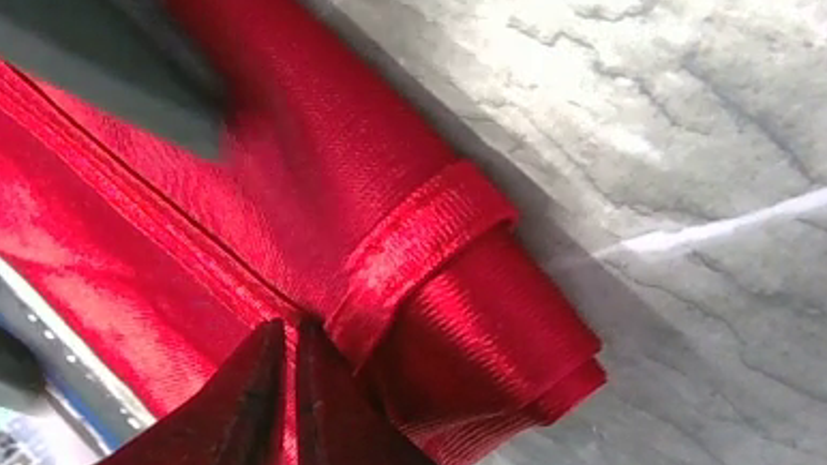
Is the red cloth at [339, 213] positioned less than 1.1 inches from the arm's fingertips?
No

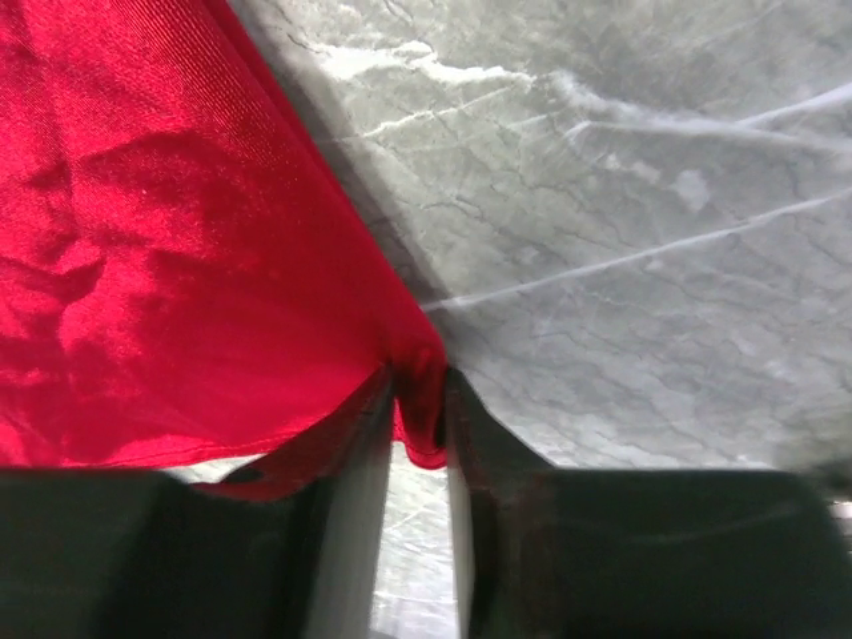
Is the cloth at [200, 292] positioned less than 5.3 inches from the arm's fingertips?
Yes

